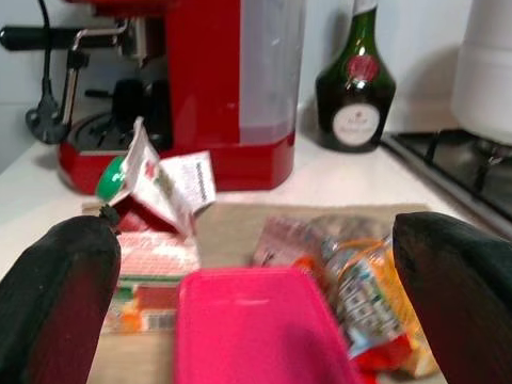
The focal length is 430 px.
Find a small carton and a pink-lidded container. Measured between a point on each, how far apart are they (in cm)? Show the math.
Small carton: at (157, 182), depth: about 23.9 cm
Pink-lidded container: at (267, 348), depth: about 16.5 cm
Gap in the image plane: about 8.2 cm
Depth gap = 23.9 - 16.5 = 7.4 cm
Straight-line distance = sqrt(gap in the image plane^2 + depth gap^2) = sqrt(8.2^2 + 7.4^2) = 11.0 cm
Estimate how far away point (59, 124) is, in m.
0.45
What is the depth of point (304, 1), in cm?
42.9
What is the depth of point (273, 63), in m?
0.41
